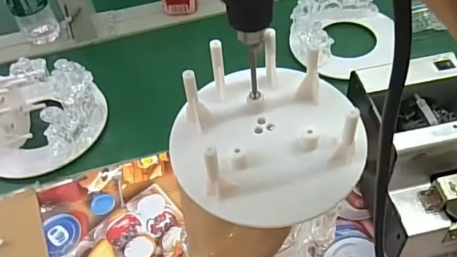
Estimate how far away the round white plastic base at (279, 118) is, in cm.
23.5
